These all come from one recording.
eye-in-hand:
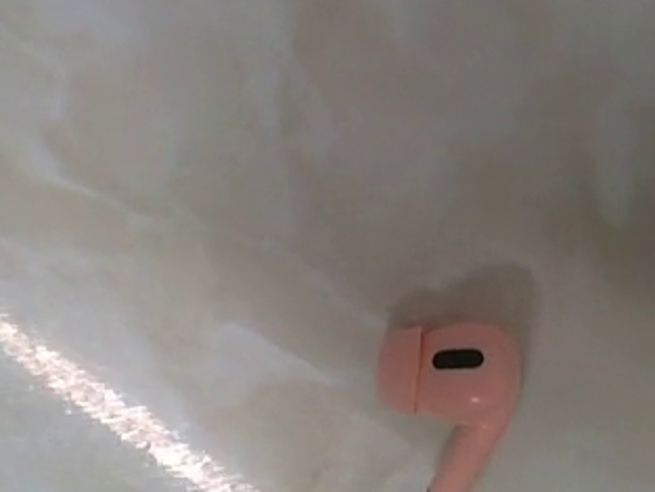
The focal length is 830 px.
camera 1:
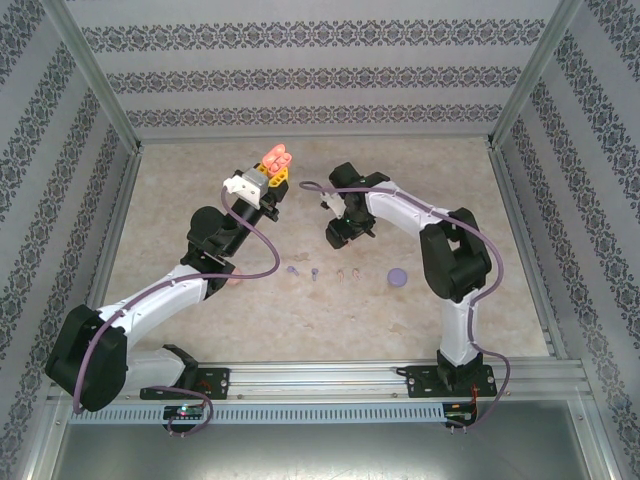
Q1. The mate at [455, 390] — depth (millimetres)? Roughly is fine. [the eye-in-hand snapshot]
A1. 119 millimetres.

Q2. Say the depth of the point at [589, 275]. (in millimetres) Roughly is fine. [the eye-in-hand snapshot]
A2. 125 millimetres.

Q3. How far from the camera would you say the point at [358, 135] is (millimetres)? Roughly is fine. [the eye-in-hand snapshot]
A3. 122 millimetres.

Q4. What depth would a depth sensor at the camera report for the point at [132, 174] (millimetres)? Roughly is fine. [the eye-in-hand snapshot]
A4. 127 millimetres.

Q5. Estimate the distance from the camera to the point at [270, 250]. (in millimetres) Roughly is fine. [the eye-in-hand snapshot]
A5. 128 millimetres.

